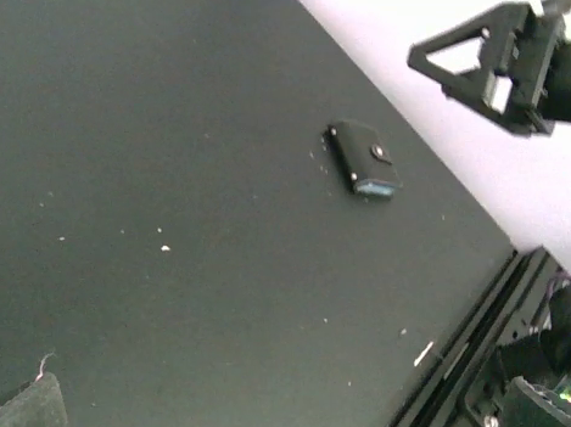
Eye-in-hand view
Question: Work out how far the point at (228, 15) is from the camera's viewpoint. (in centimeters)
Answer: 65.9 cm

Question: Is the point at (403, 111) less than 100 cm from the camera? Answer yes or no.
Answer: yes

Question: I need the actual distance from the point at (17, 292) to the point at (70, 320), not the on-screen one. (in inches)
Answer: 1.5 in

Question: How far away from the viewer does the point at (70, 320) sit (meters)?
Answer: 0.319 m

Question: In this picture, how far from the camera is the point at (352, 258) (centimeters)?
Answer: 50.5 cm

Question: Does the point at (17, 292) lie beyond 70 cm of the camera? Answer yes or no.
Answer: no

